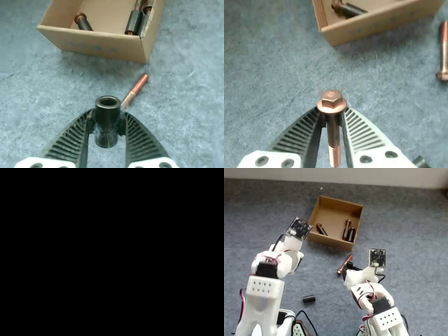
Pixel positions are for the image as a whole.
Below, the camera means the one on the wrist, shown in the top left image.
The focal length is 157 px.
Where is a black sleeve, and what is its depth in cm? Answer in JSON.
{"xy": [105, 121], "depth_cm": 10.9}
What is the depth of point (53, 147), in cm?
8.5
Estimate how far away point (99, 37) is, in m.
0.183
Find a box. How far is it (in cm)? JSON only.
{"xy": [101, 43], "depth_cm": 19.5}
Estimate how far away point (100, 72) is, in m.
0.228
